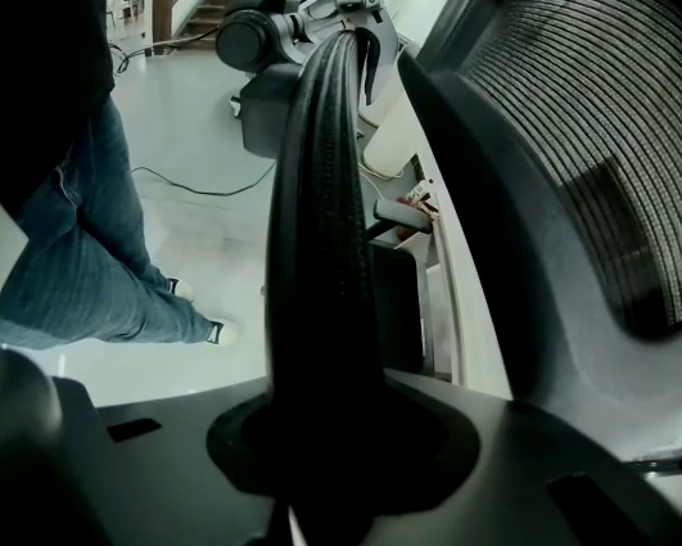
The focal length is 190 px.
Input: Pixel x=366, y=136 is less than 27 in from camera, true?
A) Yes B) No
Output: B)
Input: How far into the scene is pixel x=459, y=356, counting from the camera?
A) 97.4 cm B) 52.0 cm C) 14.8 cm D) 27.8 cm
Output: B)
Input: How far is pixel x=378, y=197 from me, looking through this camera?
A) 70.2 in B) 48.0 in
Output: B)
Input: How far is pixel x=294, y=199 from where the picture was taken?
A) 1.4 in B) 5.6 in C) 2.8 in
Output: C)
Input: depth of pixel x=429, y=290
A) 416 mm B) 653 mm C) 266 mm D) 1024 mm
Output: D)
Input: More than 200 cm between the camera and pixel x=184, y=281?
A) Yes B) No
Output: B)
